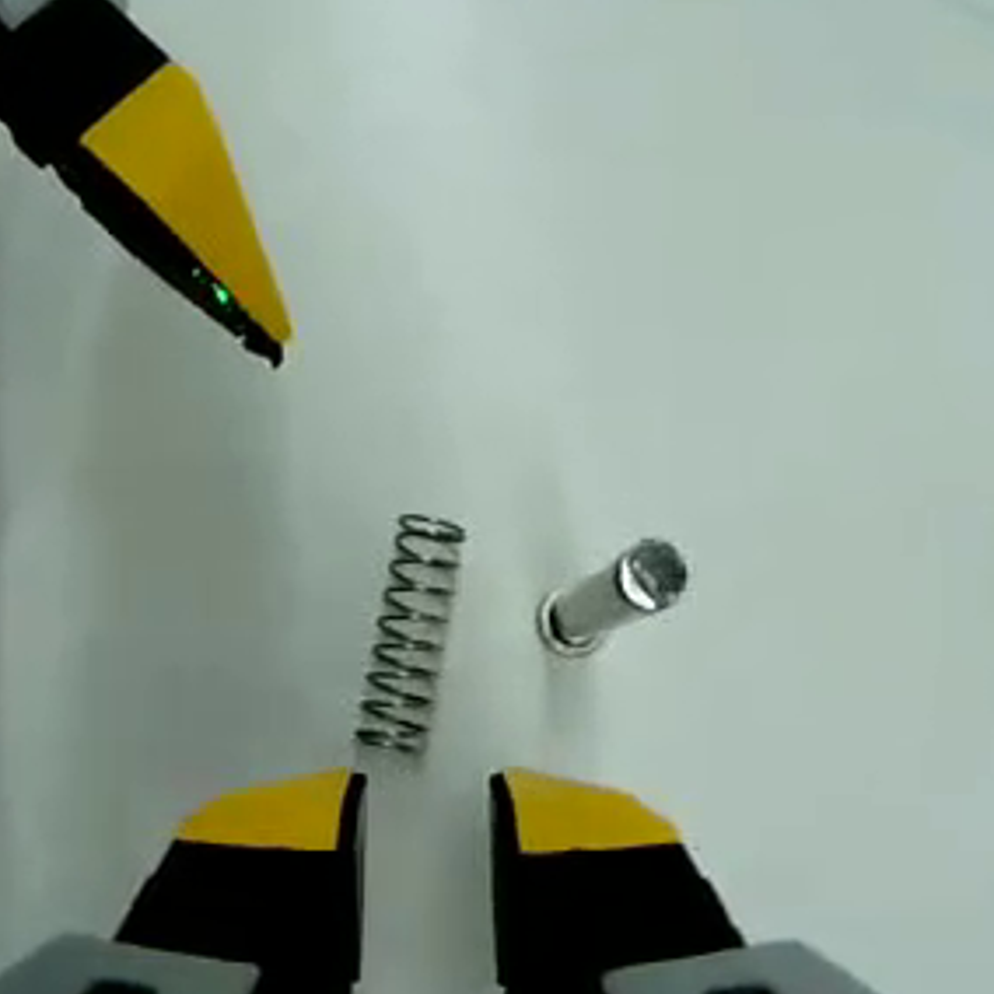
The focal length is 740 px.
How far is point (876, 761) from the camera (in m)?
0.15
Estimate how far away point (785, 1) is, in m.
0.27
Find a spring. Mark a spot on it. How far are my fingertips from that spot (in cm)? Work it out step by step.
Where the fingertips would meet: at (452, 763), depth: about 12.5 cm
Spring: at (428, 544), depth: about 16.6 cm
Ahead = object depth - fingertip depth = 16.6 - 12.5 = 4.1 cm
Right of the fingertips: about -0.4 cm
Down from the fingertips: about -3.5 cm
Straight-line distance = sqrt(ahead^2 + right^2 + down^2) = sqrt(4.1^2 + (-0.4)^2 + (-3.5)^2) = 5.4 cm
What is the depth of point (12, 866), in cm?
13.2
